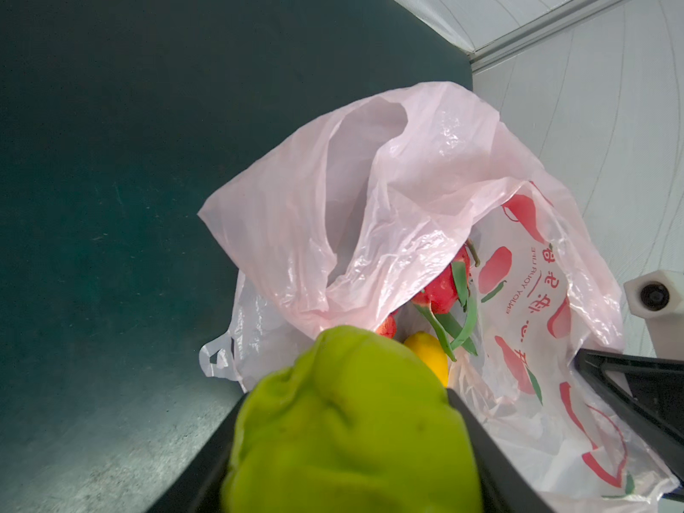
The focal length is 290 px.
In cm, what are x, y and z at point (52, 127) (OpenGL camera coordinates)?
(-18.1, 7.6, -17.9)

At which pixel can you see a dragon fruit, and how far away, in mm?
(443, 289), 341 mm

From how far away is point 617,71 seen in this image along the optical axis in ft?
1.514

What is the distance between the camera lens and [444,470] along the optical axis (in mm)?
68

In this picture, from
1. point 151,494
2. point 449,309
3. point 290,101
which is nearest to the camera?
point 151,494

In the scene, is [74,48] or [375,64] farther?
[375,64]

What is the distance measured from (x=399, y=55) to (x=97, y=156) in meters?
0.389

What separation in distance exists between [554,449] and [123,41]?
1.491 feet

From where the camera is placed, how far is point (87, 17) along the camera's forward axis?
7.46 inches

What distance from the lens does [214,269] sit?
0.243 meters

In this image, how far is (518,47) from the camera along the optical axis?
0.557 metres

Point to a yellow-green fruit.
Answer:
[350,422]

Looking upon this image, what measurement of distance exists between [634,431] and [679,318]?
9.1cm

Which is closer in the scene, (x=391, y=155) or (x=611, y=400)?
(x=391, y=155)

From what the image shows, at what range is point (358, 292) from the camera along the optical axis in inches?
5.63

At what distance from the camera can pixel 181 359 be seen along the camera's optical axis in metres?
0.227

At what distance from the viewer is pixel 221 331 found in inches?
9.72

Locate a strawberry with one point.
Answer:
[387, 327]

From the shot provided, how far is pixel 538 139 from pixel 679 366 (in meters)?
0.472

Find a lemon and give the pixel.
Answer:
[428, 355]

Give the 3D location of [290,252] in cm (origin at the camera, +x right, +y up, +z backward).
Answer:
(-2.5, 0.2, -13.9)
